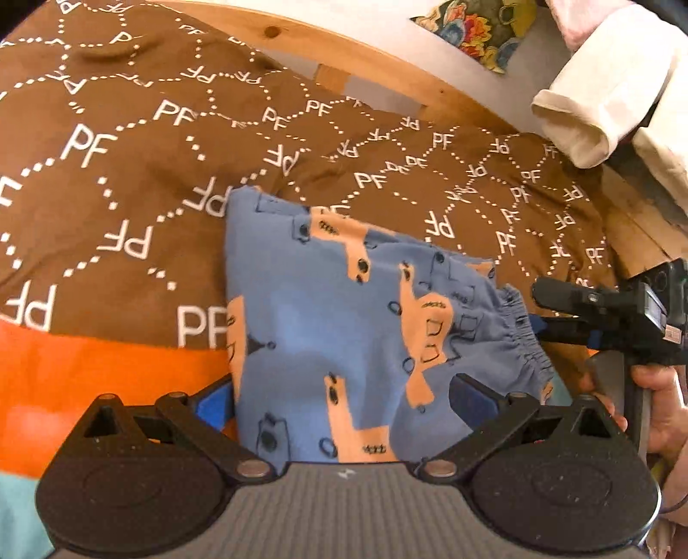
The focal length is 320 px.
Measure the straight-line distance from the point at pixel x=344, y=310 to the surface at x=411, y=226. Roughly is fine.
0.12 meters
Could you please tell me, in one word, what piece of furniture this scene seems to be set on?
Bed
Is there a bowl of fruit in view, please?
No, there isn't.
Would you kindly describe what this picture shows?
A blue piece of fabric with orange animal-like figures lies on a brown cover printed with white letters and dotted lines, with black gripper jaws in the foreground and a hand holding another black device at the right.
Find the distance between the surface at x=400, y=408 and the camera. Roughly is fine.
0.16 meters
